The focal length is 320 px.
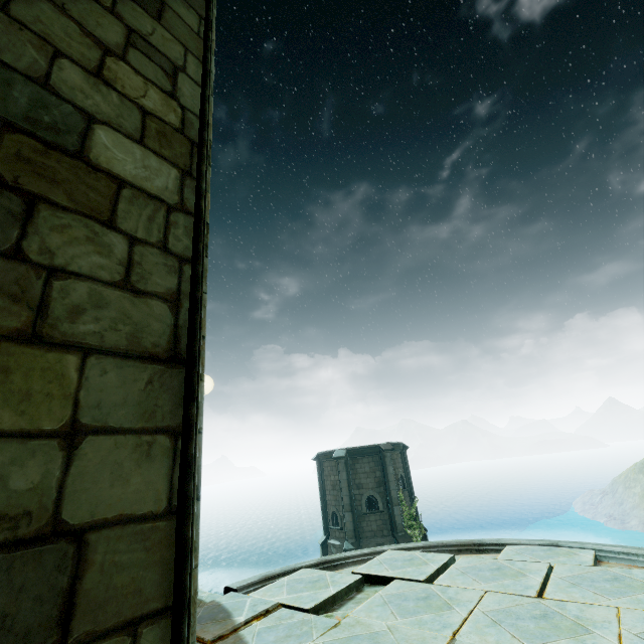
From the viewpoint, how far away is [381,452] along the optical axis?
2283 centimetres

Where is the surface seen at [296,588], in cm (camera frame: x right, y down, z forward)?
(-28, 287, 347)

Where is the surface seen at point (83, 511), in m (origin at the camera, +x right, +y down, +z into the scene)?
(-1.30, 1.03, 1.75)

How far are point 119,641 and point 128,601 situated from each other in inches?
6.4

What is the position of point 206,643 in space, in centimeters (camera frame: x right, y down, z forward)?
(-92, 257, 257)

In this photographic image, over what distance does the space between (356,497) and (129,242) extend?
926 inches

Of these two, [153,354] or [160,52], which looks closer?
[153,354]

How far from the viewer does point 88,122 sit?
2551 millimetres

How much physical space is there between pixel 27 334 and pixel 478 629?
3521 millimetres

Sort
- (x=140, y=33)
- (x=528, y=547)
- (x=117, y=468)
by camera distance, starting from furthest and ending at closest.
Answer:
(x=528, y=547), (x=140, y=33), (x=117, y=468)

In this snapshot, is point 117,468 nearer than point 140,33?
Yes

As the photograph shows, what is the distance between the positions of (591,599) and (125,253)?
4.47m

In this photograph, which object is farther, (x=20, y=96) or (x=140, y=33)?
(x=140, y=33)

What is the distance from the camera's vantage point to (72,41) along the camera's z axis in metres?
2.69

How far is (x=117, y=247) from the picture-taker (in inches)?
93.8

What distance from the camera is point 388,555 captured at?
4.17 meters

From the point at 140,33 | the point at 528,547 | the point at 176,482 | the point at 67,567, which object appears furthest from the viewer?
the point at 528,547

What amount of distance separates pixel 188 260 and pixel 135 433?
4.84 feet

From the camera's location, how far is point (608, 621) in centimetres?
220

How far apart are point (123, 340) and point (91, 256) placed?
632 mm

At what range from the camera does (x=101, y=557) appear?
1.74m

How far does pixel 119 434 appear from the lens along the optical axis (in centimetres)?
199

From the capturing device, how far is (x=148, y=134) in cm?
296
